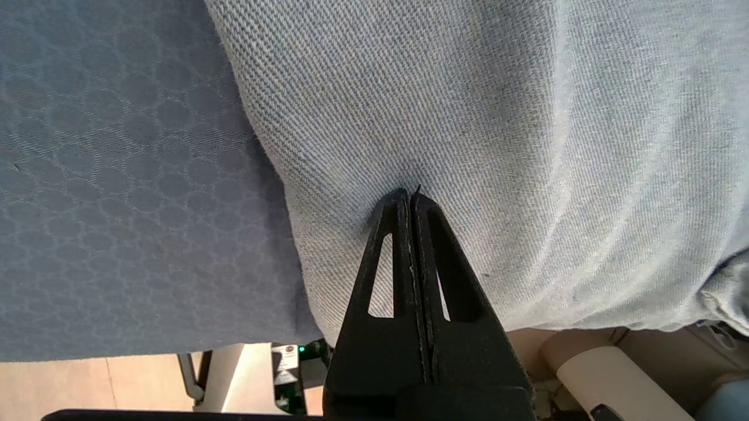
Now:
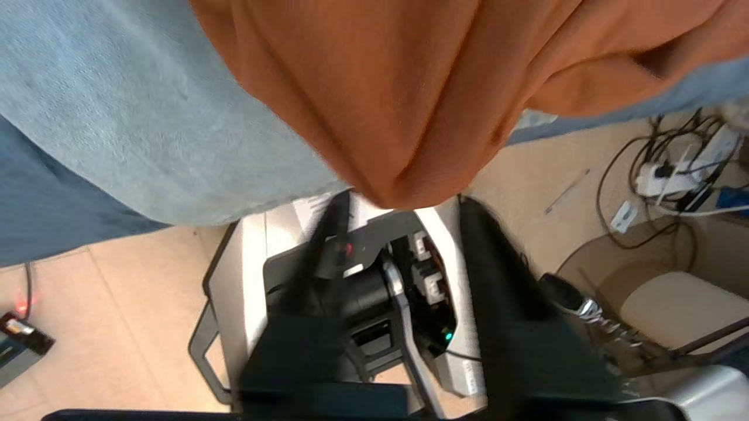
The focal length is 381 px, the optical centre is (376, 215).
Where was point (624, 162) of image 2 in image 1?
hidden
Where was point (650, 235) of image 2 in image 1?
hidden
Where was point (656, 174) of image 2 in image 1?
hidden
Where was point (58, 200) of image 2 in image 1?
[278, 335]
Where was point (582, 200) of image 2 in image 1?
hidden
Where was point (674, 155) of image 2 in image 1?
hidden
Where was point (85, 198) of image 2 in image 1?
[307, 336]
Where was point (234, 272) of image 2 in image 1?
hidden
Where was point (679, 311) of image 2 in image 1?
[611, 387]
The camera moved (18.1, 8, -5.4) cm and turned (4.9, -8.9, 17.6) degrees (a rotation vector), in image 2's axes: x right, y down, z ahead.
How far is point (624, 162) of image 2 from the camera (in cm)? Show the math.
Match in image 1: hidden, so can't triangulate
Depth ~ 108.8 cm
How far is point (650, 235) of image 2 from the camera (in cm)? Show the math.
Match in image 1: hidden, so can't triangulate
Depth ~ 120.6 cm
